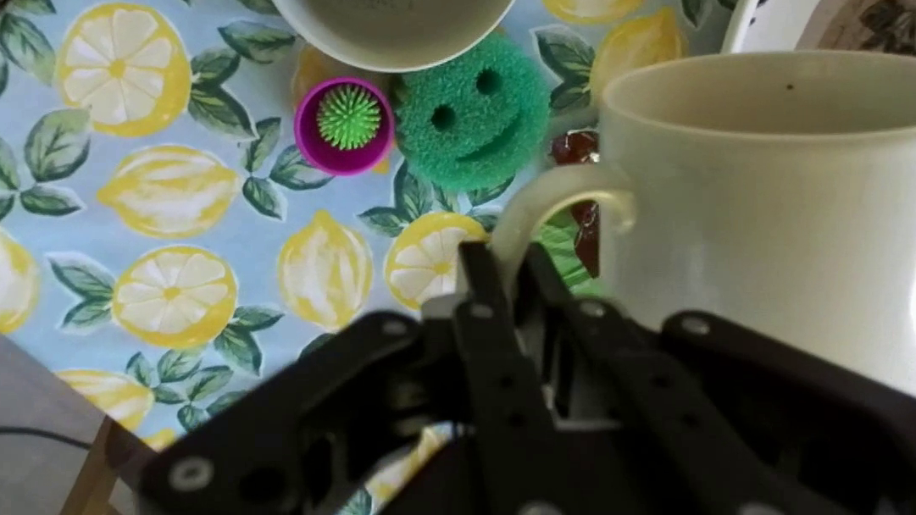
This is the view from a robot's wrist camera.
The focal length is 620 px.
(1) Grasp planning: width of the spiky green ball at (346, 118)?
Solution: 38 millimetres
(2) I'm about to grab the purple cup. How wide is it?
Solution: 59 millimetres
